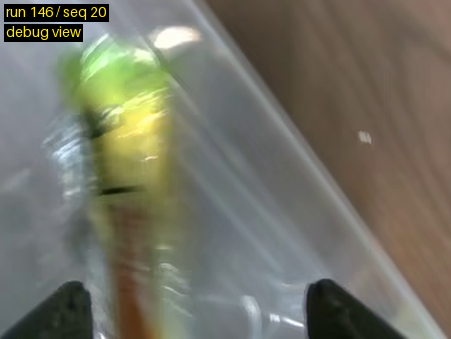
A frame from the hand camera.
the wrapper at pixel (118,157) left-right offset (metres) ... left 0.036
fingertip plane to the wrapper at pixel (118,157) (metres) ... 0.122
